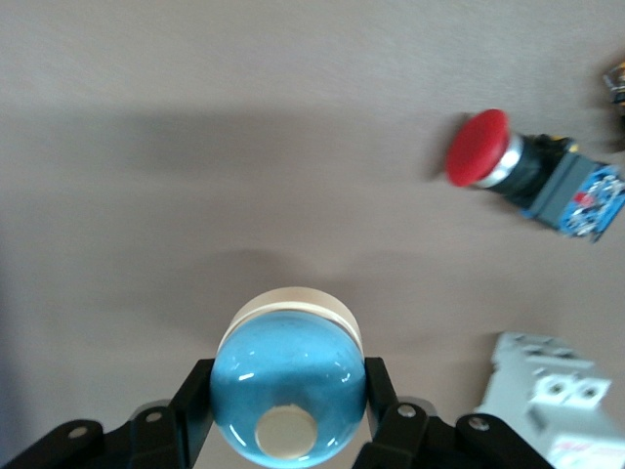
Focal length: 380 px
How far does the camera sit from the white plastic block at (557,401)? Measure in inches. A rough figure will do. The white plastic block at (557,401) sits about 8 in away.
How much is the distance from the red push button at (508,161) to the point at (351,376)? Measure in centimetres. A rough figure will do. Around 12 cm, point to point.
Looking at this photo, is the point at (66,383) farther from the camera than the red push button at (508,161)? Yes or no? Yes.
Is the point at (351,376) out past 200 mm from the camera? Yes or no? No.
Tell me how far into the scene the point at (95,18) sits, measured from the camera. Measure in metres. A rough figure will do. About 0.18 m.
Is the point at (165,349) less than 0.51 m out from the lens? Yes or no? Yes.
